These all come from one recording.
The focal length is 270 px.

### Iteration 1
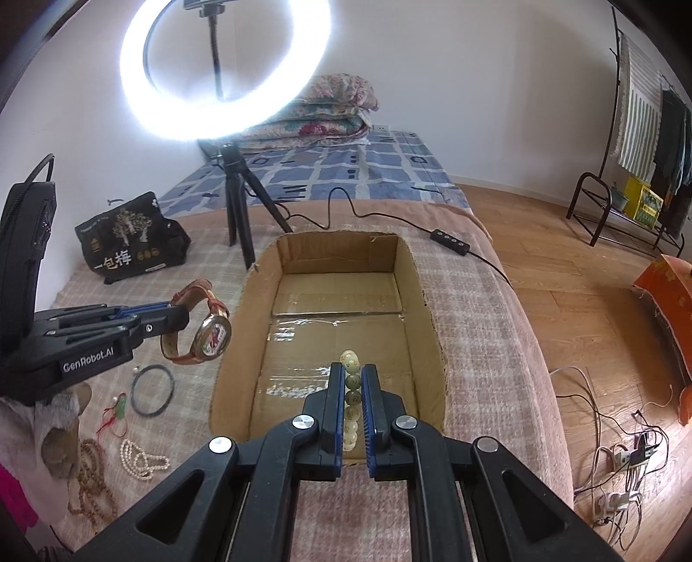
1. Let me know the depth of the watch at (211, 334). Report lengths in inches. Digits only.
6.2

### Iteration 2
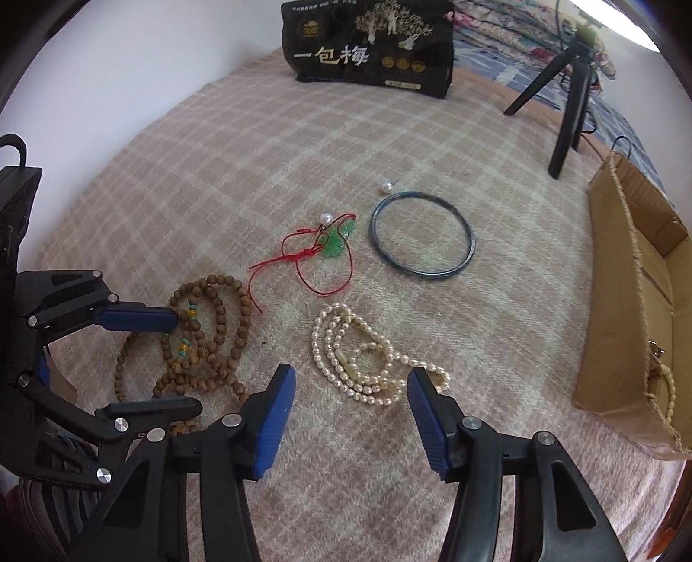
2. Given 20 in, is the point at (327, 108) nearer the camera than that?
yes
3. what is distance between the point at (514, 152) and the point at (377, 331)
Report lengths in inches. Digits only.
9.6
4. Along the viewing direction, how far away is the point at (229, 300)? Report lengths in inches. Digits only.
6.2
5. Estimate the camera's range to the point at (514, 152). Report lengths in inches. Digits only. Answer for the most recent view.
8.2
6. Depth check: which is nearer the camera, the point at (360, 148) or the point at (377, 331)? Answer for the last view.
point at (377, 331)
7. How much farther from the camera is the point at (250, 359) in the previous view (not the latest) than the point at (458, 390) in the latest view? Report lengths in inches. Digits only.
4.7
